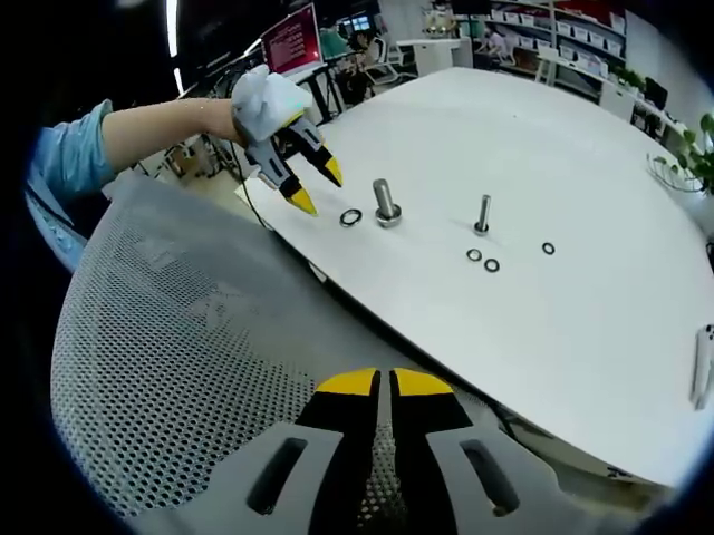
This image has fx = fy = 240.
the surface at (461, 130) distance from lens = 43.4 centimetres
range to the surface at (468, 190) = 33.0 centimetres
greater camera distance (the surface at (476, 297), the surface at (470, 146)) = the surface at (470, 146)
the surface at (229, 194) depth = 215.9 centimetres
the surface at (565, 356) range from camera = 17.4 centimetres
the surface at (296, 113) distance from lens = 18.8 centimetres
